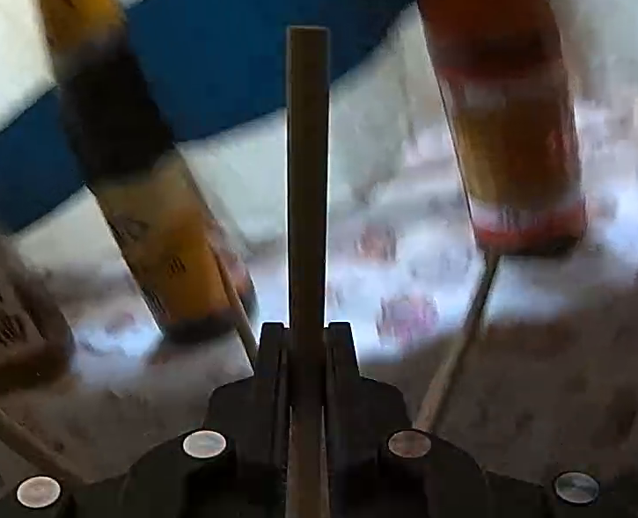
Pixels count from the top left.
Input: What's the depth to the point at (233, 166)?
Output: 200 millimeters
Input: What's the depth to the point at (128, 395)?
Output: 264 millimeters
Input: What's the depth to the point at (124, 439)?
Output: 274 millimeters
